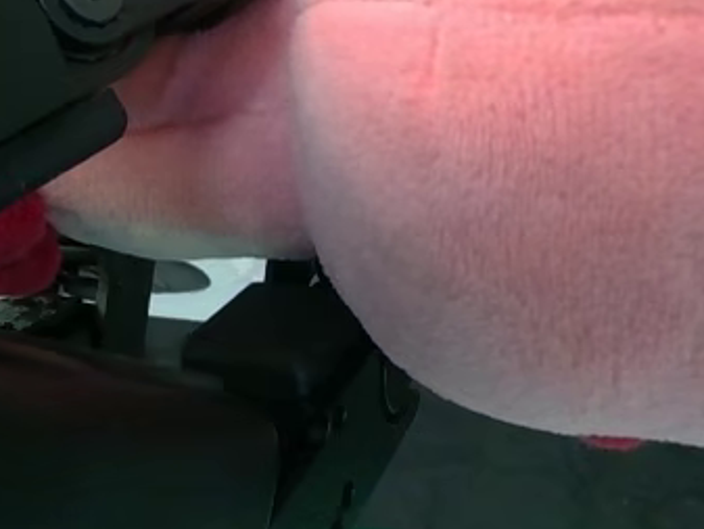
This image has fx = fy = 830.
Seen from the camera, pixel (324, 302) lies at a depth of 115 mm.
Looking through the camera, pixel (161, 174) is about 104 mm away.
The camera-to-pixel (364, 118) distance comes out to 80 mm.
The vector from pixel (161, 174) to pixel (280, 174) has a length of 16 mm.
